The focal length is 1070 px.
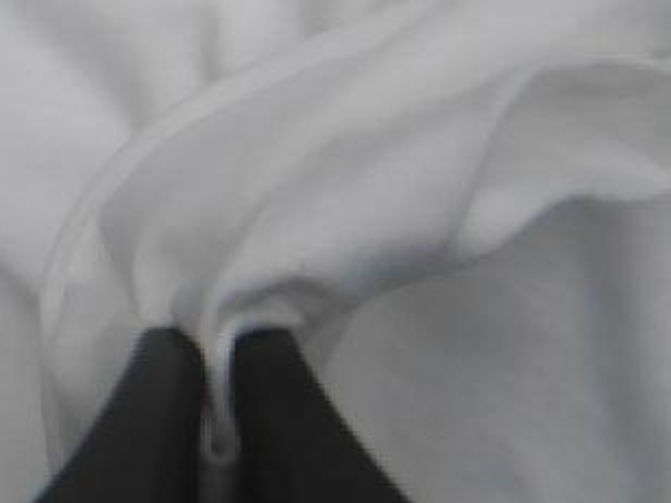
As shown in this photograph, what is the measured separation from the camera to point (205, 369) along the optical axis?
0.362ft

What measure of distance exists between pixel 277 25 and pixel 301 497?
135mm

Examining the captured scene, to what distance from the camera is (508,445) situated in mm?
201

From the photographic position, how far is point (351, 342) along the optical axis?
20.4cm

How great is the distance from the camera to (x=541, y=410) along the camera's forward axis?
20.0 cm

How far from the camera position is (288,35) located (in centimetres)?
20.5

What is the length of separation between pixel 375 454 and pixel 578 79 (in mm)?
76

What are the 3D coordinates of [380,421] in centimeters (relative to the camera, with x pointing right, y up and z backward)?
(0.8, -3.0, -20.4)

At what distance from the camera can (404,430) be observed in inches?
8.00

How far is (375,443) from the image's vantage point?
20.3 centimetres

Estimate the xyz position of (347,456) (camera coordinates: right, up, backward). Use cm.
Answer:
(0.1, -1.7, -9.4)

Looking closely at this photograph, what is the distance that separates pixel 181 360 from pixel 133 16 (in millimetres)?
121

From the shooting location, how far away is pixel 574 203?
194mm

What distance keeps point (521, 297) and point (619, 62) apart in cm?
4.7

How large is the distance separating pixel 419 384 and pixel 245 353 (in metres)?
0.096

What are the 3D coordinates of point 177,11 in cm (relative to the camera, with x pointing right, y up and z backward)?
(-3.1, 4.8, -21.0)

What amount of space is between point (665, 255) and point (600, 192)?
16 millimetres

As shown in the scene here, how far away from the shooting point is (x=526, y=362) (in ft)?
0.656
